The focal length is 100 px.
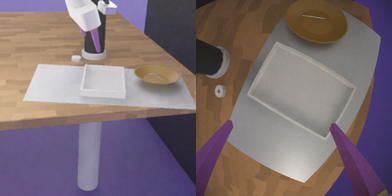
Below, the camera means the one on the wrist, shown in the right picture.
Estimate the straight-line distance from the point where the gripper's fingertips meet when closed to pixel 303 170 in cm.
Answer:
21.5

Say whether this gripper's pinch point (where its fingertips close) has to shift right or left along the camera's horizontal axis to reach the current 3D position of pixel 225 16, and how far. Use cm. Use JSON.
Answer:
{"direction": "left", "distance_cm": 20.4}

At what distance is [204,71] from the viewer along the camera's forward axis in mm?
165

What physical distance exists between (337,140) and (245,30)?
304 mm

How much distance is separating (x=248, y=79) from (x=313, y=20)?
0.212 m

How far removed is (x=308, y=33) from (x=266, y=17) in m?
0.126

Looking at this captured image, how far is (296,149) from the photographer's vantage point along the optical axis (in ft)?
0.741

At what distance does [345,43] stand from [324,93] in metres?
0.135

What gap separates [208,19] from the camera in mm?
213

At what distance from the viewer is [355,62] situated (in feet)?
0.679

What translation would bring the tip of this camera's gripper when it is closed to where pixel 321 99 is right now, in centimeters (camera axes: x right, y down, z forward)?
(7.0, -2.5, 11.7)

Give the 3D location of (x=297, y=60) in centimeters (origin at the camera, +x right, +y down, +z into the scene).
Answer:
(0.9, -7.8, 21.0)

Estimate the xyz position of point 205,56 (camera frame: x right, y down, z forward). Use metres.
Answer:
(-0.174, -0.087, 0.142)

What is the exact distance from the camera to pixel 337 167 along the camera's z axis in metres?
0.226

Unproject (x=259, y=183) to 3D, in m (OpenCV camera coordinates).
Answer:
(-0.101, 0.275, 0.241)

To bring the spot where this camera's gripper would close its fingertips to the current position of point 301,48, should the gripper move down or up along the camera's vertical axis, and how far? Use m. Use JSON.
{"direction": "up", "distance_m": 0.137}

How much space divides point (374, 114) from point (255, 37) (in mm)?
1122

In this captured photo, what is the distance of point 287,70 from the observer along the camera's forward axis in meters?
0.212

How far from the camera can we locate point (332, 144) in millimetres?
221

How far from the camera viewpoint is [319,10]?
0.197 meters

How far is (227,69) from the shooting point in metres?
0.222

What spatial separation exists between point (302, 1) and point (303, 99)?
24.7cm
